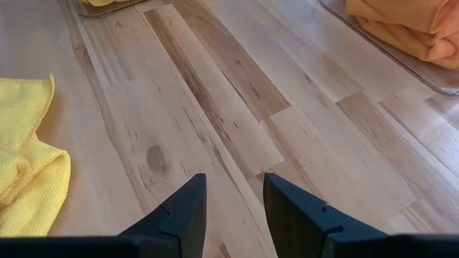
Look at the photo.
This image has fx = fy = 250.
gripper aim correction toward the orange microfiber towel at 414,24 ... right: 210 millimeters, up: 79 millimeters
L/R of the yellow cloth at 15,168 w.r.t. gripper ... left
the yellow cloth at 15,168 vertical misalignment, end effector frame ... down: 36 millimeters
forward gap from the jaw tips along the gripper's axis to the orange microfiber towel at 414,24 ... 207 millimeters
